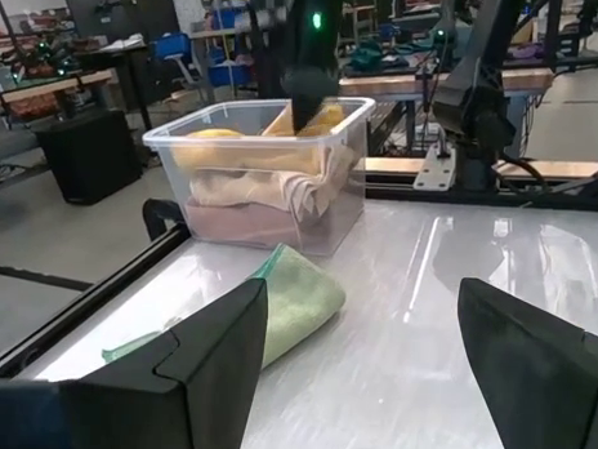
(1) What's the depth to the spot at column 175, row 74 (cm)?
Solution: I'd estimate 518.5 centimetres.
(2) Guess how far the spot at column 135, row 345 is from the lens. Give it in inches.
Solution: Roughly 14.4 inches from the viewpoint.
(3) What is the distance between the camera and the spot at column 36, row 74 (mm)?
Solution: 3583 millimetres, roughly.
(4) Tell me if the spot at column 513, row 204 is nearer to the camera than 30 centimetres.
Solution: No.
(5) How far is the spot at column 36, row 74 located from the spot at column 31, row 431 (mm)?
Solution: About 4319 millimetres.
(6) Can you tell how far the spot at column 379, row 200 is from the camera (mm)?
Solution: The spot at column 379, row 200 sits about 625 millimetres away.
